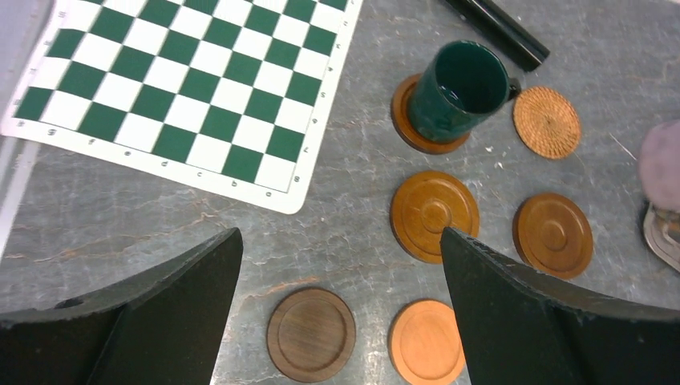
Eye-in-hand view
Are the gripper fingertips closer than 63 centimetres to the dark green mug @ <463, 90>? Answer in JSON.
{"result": true}

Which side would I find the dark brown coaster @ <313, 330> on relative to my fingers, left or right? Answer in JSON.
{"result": "left"}

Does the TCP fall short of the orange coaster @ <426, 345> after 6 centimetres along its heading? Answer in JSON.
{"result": false}

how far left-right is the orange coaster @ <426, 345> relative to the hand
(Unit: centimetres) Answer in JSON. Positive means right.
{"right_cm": 9}

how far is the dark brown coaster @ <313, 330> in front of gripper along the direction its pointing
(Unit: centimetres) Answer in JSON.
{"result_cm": 3}

